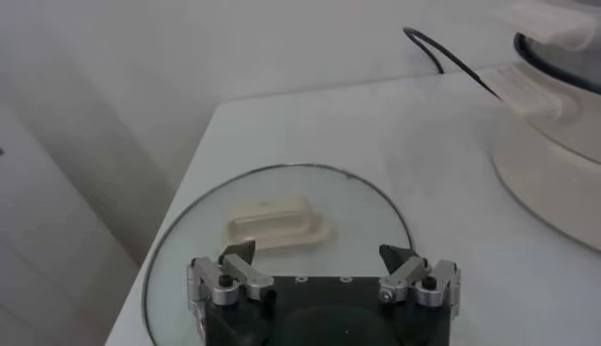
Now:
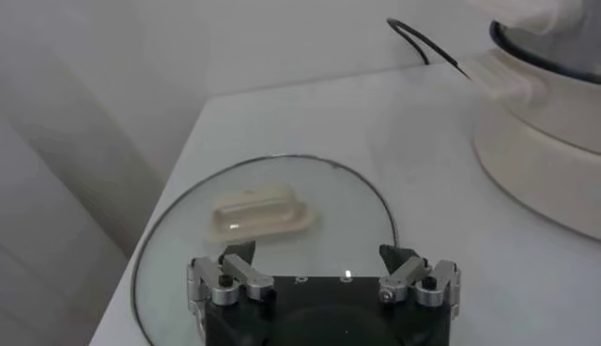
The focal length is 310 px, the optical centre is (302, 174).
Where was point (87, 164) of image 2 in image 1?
[98, 165]
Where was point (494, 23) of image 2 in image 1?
[518, 35]
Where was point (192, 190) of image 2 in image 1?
[204, 197]
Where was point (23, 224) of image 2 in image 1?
[35, 225]
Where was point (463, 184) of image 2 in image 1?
[481, 199]
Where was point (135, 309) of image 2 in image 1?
[145, 315]
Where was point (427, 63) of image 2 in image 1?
[442, 72]
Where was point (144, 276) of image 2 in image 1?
[156, 285]
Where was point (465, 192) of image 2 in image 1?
[483, 207]
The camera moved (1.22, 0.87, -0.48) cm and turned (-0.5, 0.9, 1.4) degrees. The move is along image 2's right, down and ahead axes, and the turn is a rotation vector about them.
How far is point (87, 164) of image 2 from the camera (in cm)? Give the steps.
Match in image 1: (98, 165)
Lens distortion: small
Corrected for the turn = (98, 165) rotated by (0.5, -0.9, -1.4) degrees = (91, 167)
Parallax in x = 91 - 87 = 4 px, too small to triangulate
Depth ≈ 74.2 cm
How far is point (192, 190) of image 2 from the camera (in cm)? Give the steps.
Match in image 1: (204, 197)
Lens distortion: small
Corrected for the turn = (204, 197) rotated by (0.5, -0.9, -1.4) degrees = (199, 197)
Parallax in x = 199 - 192 = 7 px, too small to triangulate
Depth ≈ 42.5 cm
